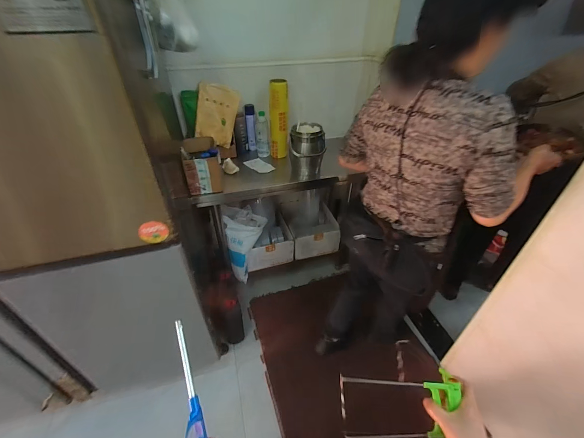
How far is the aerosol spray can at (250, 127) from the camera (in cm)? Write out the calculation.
Opposite edges: (248, 103), (253, 151)
Real size ≈ 25.3 cm
Apparent size = sqrt((253 - 248)^2 + (151 - 103)^2) = 48 px
Focal length ≈ 270 px
Distance from the camera = focal length * real size / apparent size = 270 * 25.3 / 48 = 142.3 cm
